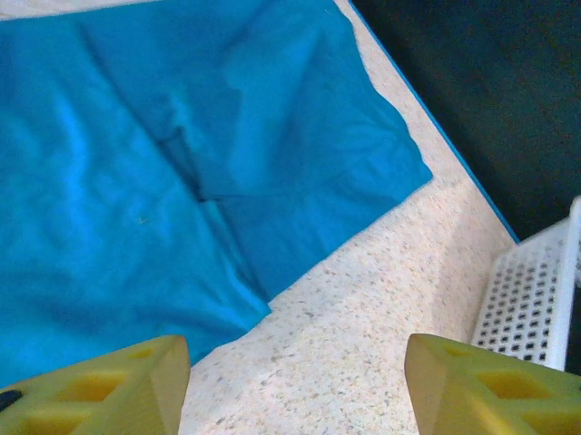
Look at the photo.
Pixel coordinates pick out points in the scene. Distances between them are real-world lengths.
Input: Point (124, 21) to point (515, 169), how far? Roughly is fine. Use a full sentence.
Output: Point (124, 21) and point (515, 169) sit about 43 cm from each other.
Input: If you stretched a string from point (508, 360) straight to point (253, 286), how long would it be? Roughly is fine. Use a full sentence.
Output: The real-world distance between point (508, 360) and point (253, 286) is approximately 19 cm.
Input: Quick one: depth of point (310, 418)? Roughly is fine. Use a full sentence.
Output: The estimated depth of point (310, 418) from the camera is 26 cm.
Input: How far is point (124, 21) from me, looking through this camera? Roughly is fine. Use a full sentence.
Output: The camera is separated from point (124, 21) by 26 cm.
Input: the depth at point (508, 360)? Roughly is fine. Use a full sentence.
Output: From the lens, point (508, 360) is about 7 cm away.
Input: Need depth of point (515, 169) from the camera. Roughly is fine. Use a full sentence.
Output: Point (515, 169) lies at roughly 42 cm from the camera.
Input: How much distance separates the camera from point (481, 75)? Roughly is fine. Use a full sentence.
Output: Point (481, 75) lies at roughly 39 cm from the camera.
